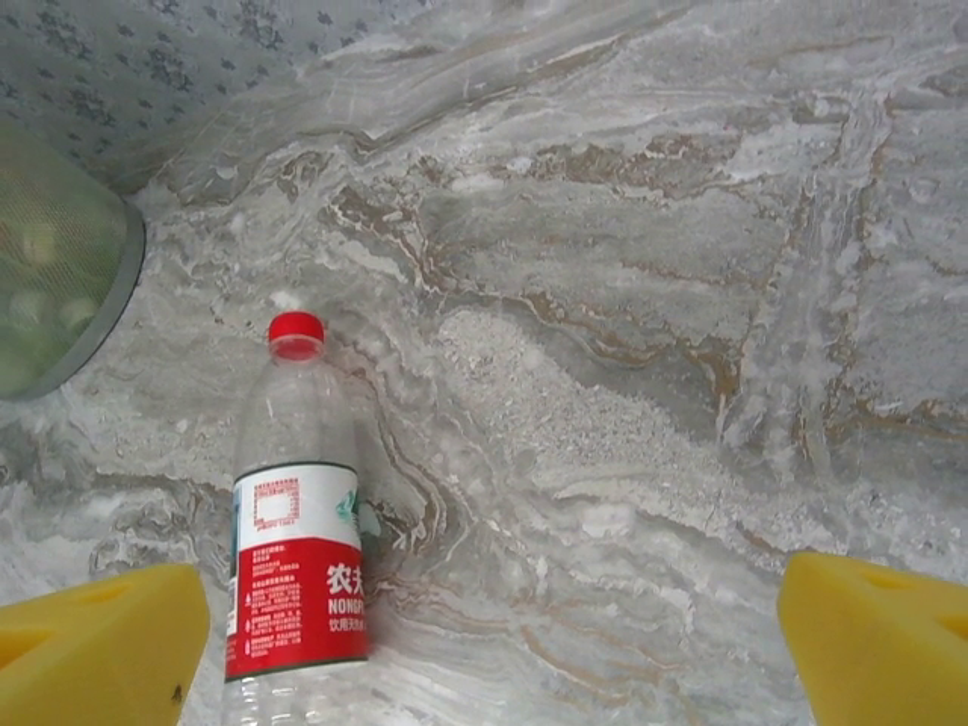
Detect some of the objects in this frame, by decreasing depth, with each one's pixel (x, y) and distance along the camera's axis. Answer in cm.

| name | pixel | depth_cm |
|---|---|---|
| green mesh trash bin | [71, 250] | 46.2 |
| clear plastic water bottle | [297, 608] | 25.2 |

